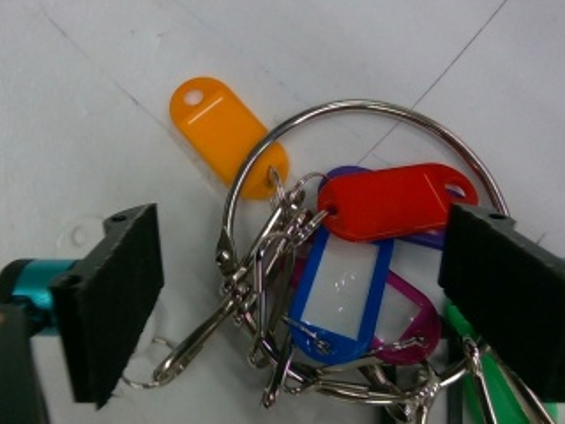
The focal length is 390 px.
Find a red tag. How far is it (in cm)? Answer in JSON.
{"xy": [384, 204], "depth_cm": 10.6}
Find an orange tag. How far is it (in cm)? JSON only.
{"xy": [216, 121], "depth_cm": 12.6}
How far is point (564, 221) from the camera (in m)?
0.11
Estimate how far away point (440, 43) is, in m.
0.12
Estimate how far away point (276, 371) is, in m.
0.11
